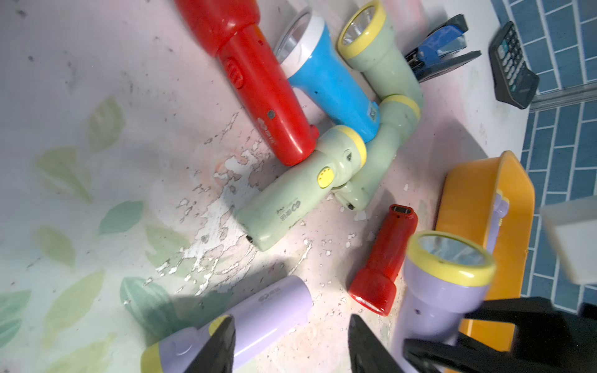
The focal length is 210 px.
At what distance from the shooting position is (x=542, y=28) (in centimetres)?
44.3

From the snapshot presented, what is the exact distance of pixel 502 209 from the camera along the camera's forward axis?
39.2 cm

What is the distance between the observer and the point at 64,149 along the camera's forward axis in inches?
4.59

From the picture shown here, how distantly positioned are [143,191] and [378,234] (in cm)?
24.1

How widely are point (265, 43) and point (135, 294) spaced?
177 millimetres

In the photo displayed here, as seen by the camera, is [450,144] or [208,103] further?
[450,144]

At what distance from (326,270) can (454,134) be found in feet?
1.092

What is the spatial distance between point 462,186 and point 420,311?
10.17 inches

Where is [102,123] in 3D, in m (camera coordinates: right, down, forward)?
(-0.112, -0.042, 0.124)

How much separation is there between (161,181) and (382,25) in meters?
0.217

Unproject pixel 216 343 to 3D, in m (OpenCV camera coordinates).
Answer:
(-0.027, 0.049, 0.076)

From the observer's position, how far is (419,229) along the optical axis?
326mm

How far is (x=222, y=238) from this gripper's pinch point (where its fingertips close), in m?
0.093

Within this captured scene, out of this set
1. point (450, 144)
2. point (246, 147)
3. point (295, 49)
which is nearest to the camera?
point (295, 49)

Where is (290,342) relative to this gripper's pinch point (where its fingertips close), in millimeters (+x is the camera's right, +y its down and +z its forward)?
(-1, 85, 116)

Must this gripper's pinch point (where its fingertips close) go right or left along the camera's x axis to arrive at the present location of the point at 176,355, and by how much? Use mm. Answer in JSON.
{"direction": "left", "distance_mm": 72}

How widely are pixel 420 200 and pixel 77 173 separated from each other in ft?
1.239

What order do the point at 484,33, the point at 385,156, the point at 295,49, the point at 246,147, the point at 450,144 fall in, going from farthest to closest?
the point at 484,33 > the point at 450,144 > the point at 385,156 > the point at 246,147 > the point at 295,49

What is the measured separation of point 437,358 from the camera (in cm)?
14.7

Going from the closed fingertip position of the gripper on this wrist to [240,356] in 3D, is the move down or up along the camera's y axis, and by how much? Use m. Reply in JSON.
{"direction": "down", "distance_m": 0.052}

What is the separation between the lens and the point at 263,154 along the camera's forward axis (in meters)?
0.180

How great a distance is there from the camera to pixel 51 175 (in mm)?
114

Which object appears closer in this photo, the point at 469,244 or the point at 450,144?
the point at 469,244

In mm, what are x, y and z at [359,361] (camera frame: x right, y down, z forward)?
(25, 56, 77)

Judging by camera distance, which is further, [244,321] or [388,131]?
[388,131]

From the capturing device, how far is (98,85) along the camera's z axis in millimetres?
122

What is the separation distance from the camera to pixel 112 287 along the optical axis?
0.132 m
